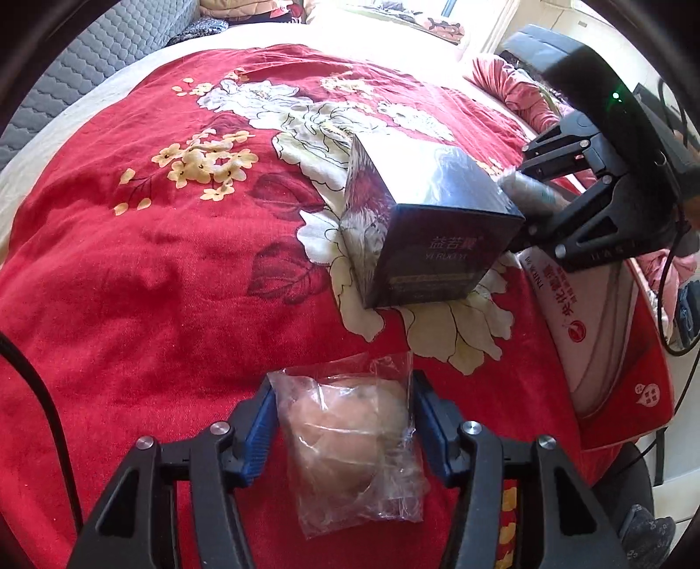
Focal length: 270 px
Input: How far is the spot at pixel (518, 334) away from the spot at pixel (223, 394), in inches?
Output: 7 inches.
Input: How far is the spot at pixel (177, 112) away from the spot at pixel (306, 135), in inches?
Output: 6 inches.
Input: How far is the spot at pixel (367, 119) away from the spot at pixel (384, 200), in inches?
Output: 9 inches.
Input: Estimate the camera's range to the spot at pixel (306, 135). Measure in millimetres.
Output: 201 millimetres.
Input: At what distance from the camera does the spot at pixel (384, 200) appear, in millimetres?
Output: 102 millimetres.
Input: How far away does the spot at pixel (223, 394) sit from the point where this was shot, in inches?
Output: 4 inches.
